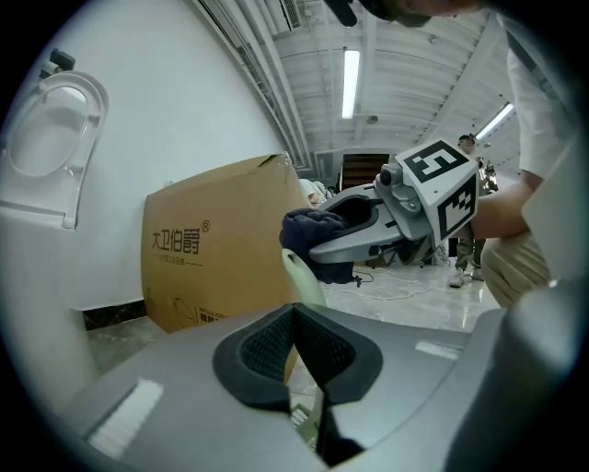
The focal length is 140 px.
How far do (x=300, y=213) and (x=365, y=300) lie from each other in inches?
42.58

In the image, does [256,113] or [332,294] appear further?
[256,113]

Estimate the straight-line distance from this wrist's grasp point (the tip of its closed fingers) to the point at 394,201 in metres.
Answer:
0.135

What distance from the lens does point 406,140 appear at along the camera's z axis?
2.308 m

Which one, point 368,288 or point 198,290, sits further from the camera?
point 368,288

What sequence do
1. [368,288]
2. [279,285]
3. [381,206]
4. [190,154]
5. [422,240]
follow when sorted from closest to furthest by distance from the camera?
[422,240] < [381,206] < [279,285] < [190,154] < [368,288]

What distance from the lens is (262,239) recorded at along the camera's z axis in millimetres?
313

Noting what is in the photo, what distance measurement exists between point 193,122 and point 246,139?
0.781 meters

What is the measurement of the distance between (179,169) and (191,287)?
809 mm

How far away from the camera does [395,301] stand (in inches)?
32.57

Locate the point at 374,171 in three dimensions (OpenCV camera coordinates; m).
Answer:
(2.203, -1.751, 3.361)

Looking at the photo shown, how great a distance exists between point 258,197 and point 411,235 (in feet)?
1.002

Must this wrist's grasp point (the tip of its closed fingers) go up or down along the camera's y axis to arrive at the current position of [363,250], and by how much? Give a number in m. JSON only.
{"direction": "up", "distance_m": 0.038}

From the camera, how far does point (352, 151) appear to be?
2.889 meters

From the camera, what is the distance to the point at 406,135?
2193mm

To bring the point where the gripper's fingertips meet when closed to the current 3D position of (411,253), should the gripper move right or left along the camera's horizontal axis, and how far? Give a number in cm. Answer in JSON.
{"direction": "right", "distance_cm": 11.7}

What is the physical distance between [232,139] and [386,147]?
10.592ft

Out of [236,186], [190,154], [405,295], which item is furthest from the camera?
[405,295]

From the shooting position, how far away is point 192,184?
38.4cm

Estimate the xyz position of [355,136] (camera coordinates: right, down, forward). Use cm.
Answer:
(134.9, -217.2, 255.7)

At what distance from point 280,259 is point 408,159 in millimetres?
282

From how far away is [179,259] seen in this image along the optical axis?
37.4 cm

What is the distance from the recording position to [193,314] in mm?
351

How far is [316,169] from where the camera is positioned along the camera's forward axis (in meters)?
3.808

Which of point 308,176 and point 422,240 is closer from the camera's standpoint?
point 422,240

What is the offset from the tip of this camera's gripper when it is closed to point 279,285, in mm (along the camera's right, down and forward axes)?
(-43, 61, 193)

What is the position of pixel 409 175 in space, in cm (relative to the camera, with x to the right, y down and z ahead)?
(11.6, -6.0, 11.2)
